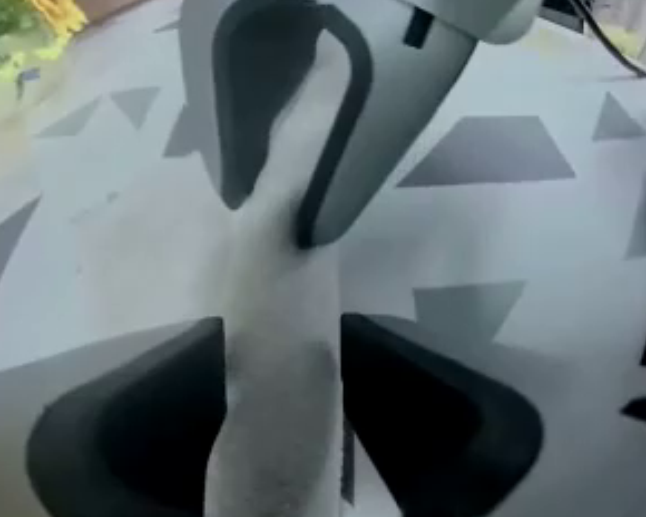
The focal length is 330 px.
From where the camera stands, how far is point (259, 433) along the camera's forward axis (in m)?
0.086

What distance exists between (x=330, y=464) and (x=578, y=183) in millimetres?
206

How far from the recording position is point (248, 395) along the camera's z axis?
0.089 m

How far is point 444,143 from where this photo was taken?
0.666 ft

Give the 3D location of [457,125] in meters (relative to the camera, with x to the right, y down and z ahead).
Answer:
(0.094, -0.085, 0.209)

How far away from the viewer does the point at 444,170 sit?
0.193 m

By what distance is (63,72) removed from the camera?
0.843 ft

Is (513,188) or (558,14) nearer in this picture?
(513,188)

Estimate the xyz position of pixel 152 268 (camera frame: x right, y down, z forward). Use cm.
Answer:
(-9.0, 0.9, 16.9)

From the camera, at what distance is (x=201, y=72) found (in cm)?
11.3

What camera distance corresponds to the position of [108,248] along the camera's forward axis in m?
0.174

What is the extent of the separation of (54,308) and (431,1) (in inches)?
8.93

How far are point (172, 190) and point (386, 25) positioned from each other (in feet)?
0.516

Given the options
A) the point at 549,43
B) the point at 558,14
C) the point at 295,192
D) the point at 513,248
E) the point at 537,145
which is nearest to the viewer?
the point at 295,192

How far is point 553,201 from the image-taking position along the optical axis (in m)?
0.180

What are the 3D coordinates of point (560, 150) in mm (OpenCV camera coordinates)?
(161, -62, 196)

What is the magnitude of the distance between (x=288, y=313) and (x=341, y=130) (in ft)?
0.214

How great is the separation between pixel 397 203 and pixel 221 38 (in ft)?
0.409

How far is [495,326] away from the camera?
15.3cm

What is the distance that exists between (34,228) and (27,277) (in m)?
0.038

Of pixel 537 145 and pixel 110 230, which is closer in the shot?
pixel 110 230

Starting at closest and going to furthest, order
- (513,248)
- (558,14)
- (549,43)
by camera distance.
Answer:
(513,248) < (549,43) < (558,14)
